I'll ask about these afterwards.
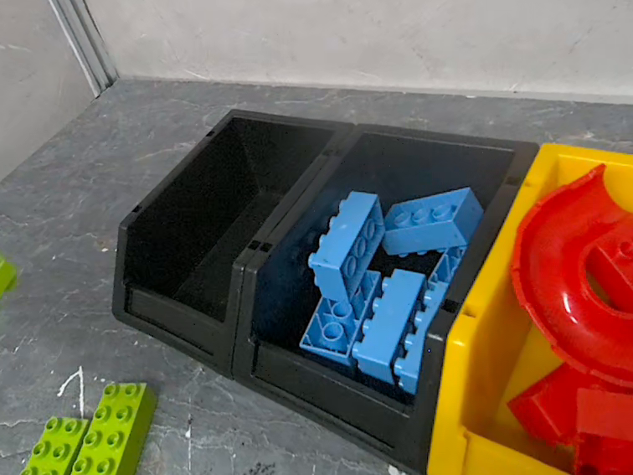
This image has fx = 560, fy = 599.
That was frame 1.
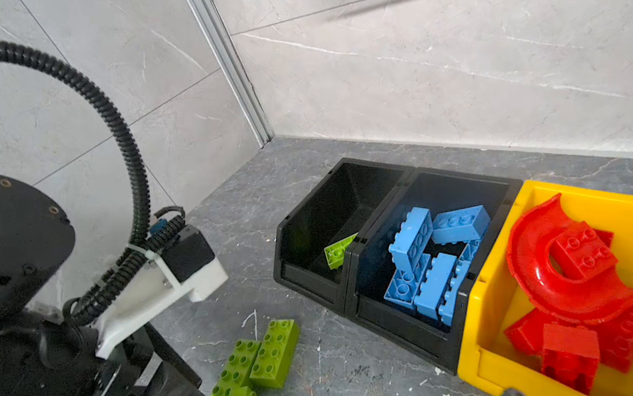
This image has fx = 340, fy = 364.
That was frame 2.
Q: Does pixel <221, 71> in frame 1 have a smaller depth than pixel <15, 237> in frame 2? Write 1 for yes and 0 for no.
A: 0
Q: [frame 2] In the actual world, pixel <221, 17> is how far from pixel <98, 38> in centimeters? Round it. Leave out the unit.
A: 24
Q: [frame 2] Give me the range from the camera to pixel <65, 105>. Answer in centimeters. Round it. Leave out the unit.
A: 64
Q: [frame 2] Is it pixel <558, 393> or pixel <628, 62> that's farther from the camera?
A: pixel <628, 62>
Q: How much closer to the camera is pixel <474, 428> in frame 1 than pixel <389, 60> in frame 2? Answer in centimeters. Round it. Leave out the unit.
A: 28
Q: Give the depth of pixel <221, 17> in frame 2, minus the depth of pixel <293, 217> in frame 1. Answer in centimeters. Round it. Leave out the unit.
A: 43
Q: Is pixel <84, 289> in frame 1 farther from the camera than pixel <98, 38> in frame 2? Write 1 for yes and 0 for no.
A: 0
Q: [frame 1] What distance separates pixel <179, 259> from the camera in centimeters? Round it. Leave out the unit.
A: 44
